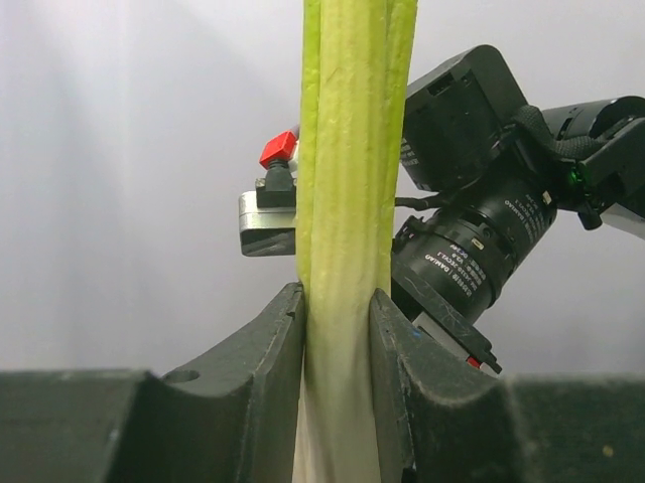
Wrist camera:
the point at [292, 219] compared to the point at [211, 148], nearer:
The point at [292, 219]
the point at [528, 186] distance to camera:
239 mm
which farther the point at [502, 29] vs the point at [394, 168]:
The point at [502, 29]
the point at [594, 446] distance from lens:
29 mm
